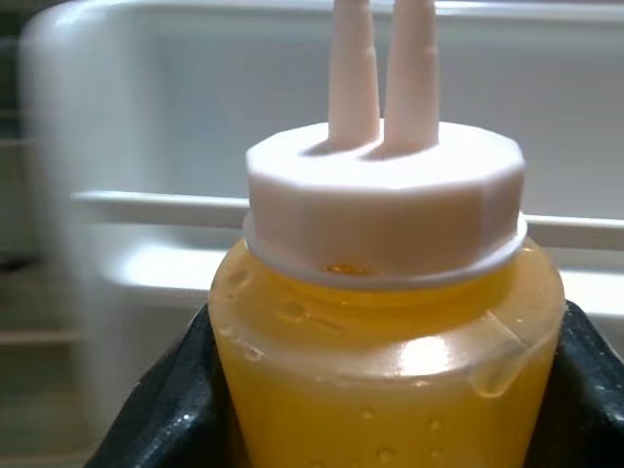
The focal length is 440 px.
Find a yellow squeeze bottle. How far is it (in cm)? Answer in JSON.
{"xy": [386, 306], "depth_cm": 5.7}
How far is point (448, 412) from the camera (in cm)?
5.5
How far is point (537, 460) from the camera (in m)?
0.068
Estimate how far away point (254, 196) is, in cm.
6.1
